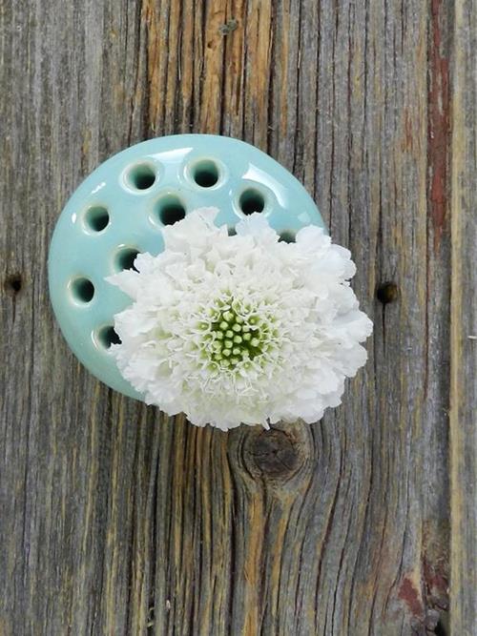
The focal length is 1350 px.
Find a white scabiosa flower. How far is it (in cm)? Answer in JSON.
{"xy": [240, 322], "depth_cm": 35.8}
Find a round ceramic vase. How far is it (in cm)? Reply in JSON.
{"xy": [140, 222], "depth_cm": 40.3}
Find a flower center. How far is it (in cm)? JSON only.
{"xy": [237, 334], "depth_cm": 35.8}
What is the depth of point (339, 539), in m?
0.443
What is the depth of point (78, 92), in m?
0.451
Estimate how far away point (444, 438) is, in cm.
44.4
